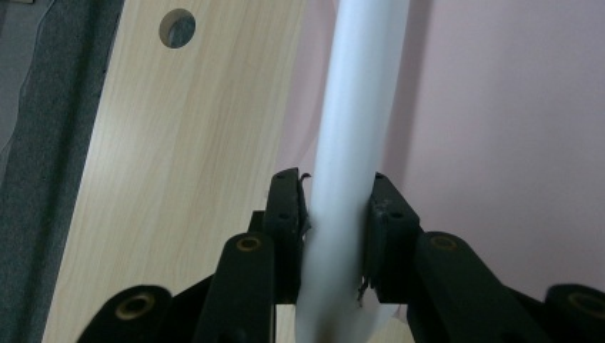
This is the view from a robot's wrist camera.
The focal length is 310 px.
What depth would a depth sensor at the camera report for point (166,147)? Reply in plain English.
=> The camera sees point (166,147) at a depth of 36.6 centimetres.
Depth to point (150,125), please. Reply in plain English.
=> The camera is separated from point (150,125) by 37.2 centimetres.
Which lies at a shorter distance from the camera: point (240,230) or point (20,236)? Reply in plain English.
=> Comparing point (240,230) with point (20,236), the nearer to the camera is point (240,230).
depth of point (36,209)
Reply in plain English.
=> The z-distance from the camera to point (36,209) is 118.7 centimetres.
